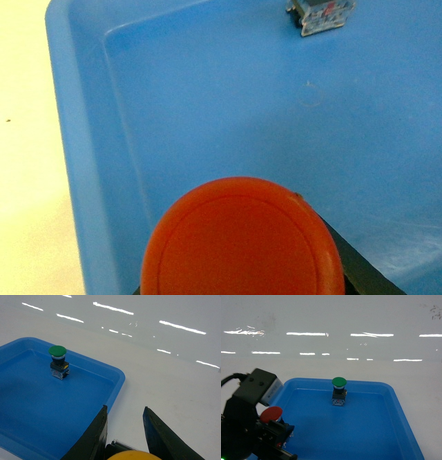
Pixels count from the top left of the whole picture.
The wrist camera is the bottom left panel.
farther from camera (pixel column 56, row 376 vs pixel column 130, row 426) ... pixel column 56, row 376
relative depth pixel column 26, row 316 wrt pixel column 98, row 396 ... 257 millimeters
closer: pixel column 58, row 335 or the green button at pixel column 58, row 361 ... the green button at pixel column 58, row 361
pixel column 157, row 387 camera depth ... 387 millimeters
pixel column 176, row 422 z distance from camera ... 314 millimeters
